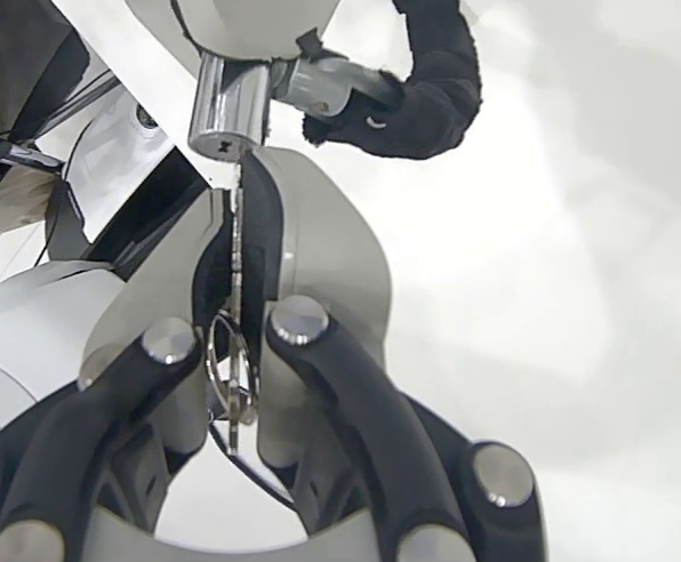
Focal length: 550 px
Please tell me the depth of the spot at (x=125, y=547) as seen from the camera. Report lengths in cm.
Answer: ~6.3 cm.
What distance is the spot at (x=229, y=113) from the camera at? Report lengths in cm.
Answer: ~11.9 cm.
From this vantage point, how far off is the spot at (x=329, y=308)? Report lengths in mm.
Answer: ~97 mm.
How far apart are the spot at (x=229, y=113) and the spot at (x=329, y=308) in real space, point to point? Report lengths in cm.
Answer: ~5.3 cm.
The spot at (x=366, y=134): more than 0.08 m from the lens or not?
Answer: Yep.
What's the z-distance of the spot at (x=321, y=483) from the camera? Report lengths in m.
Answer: ~0.083 m.
